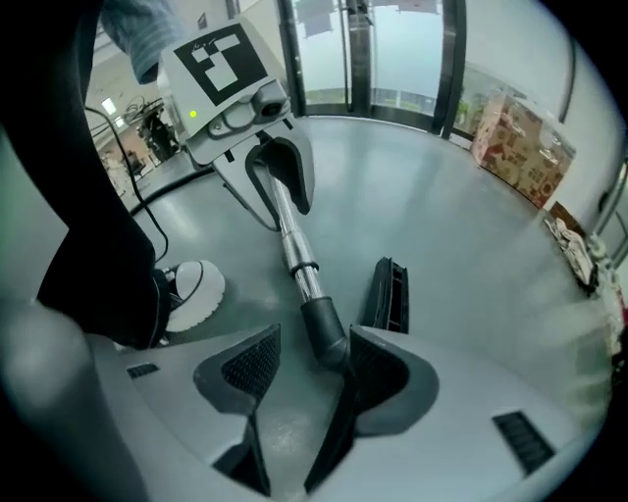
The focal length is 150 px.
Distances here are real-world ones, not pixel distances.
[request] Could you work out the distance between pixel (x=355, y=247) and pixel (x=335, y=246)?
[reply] 0.034 m
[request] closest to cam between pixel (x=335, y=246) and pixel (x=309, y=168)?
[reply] pixel (x=309, y=168)
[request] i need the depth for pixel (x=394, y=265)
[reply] 0.184 m
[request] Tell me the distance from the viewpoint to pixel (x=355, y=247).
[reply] 0.243 m
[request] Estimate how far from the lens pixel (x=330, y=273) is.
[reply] 0.219 m
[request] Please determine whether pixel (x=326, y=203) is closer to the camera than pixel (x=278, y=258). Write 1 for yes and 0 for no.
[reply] 0
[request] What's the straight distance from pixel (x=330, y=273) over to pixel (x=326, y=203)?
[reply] 0.173 m
